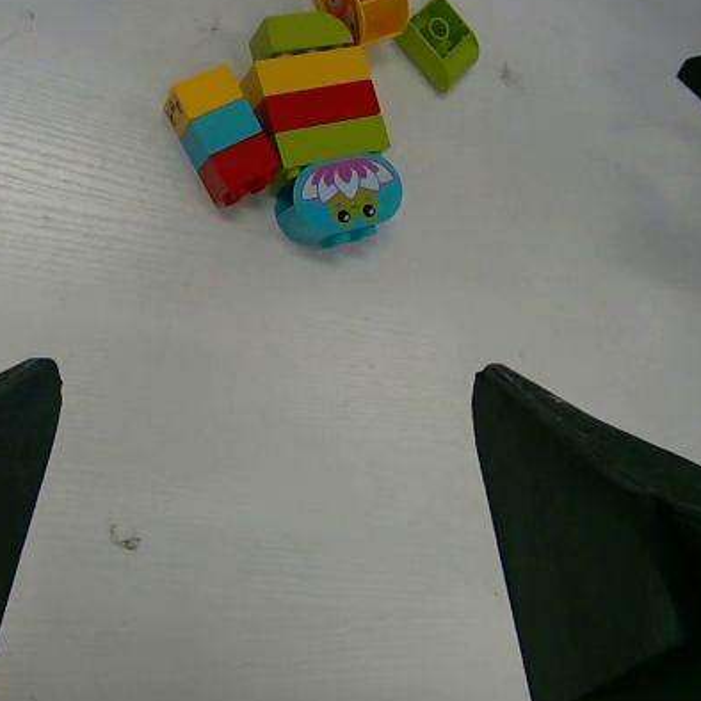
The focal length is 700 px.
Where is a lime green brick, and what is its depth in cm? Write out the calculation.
Location: (290, 32)
Edge pixels: (252, 40), (343, 25)
Size in pixels = sqrt((343 - 252)^2 + (40 - 25)^2) = 92 px
True size ≈ 5.0 cm
Distance from the camera = focal length * true size / size in pixels = 700 * 5.0 / 92 = 38.0 cm
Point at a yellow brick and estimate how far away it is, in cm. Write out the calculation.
Location: (212, 89)
Edge pixels: (168, 117), (234, 75)
Size in pixels = sqrt((234 - 168)^2 + (117 - 75)^2) = 78 px
True size ≈ 4.0 cm
Distance from the camera = focal length * true size / size in pixels = 700 * 4.0 / 78 = 35.9 cm
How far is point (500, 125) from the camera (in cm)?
43.3
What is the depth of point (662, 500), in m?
0.07
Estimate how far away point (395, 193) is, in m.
0.37
